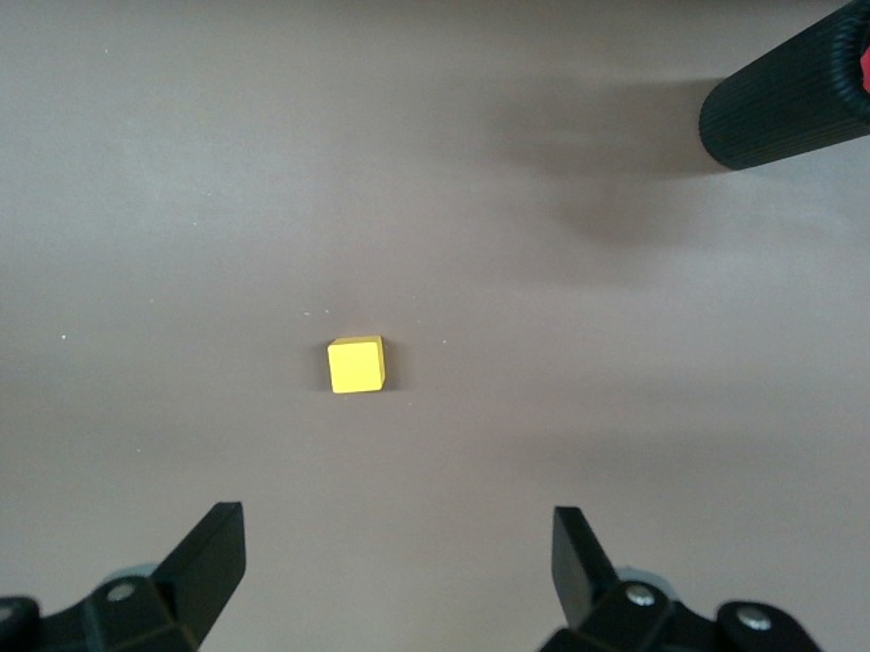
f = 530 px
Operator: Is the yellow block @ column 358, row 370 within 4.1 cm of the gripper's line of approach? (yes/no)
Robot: no
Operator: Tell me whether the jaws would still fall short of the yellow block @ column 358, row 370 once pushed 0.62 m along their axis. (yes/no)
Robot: no
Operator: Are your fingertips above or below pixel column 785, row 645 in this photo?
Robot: above
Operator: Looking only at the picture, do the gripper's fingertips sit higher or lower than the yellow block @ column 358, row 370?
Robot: lower
